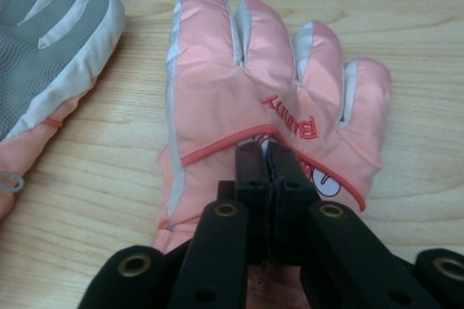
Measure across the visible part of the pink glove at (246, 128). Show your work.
True size ≈ 8.7 cm
Endpoints: (169, 122), (381, 140)
Apparent size = √((381 - 169)² + (140 - 122)²) = 213 px
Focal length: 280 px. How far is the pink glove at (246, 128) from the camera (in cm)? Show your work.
Distance = focal length × true size / apparent size = 280 × 8.7 / 213 = 11.4 cm
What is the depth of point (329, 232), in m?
0.064
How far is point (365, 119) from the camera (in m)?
0.118
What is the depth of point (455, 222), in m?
0.126
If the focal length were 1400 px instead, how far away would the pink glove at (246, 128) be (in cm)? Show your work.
Distance = focal length × true size / apparent size = 1400 × 8.7 / 213 = 57.2 cm
